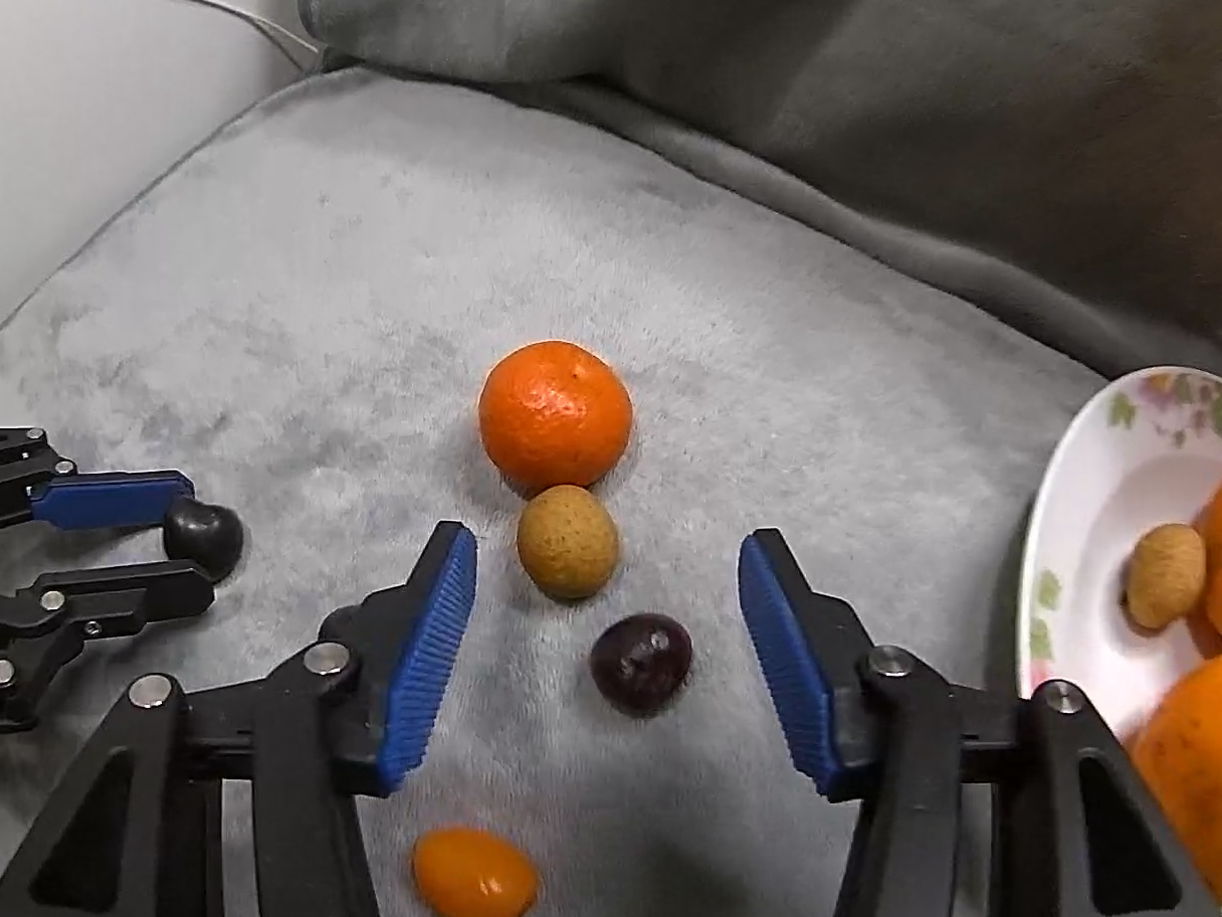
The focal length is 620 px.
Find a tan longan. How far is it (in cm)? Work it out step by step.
Location: (568, 540)
Edge pixels: (537, 494), (598, 592)
Span in the image = √((598 − 537)² + (592 − 494)²) = 115 px
Physical span ≈ 2.8 cm
Distance from the camera = focal length × physical span ÷ span in the image = 620 × 2.8 ÷ 115 = 15.1 cm
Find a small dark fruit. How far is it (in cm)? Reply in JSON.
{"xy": [641, 664], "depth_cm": 12.6}
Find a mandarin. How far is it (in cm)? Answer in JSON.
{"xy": [553, 427], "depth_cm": 15.1}
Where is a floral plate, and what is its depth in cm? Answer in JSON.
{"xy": [1090, 493], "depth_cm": 12.9}
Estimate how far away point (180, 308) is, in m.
0.232
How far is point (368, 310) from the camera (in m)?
0.218
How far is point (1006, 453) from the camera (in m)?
0.161
